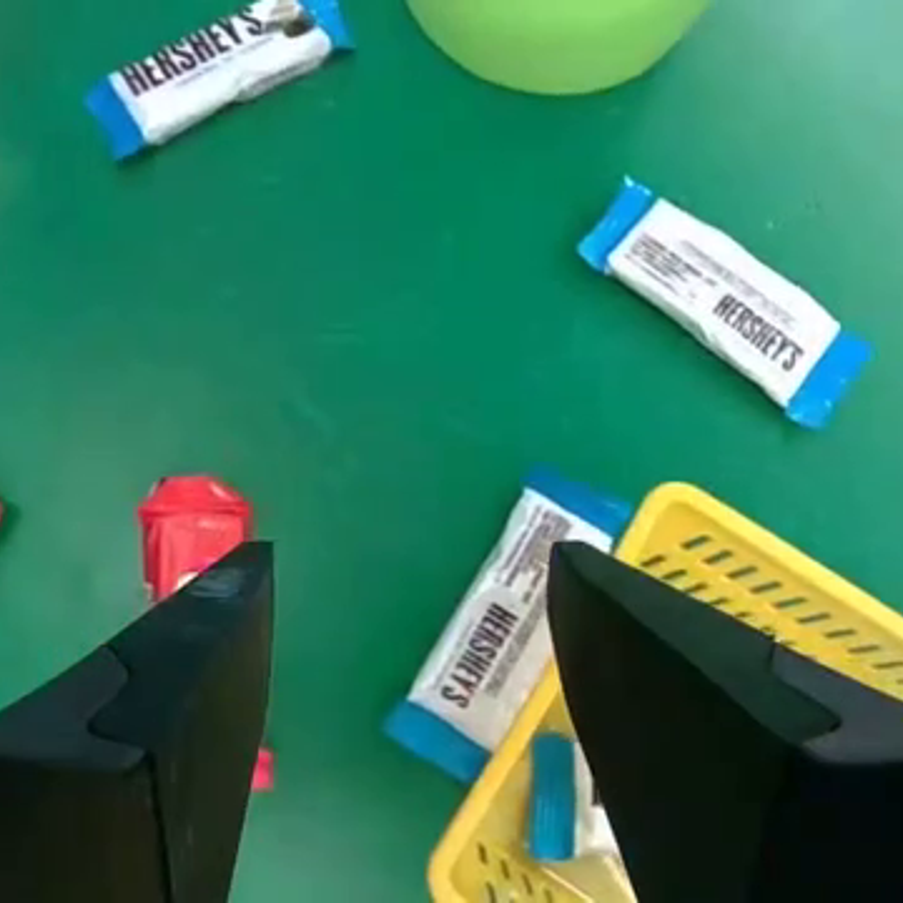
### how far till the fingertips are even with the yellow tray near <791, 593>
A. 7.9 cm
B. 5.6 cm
A.

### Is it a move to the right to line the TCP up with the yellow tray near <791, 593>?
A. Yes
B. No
A.

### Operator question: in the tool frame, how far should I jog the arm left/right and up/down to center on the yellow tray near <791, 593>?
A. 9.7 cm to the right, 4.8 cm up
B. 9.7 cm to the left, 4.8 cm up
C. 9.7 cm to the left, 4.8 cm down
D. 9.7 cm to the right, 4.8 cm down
D.

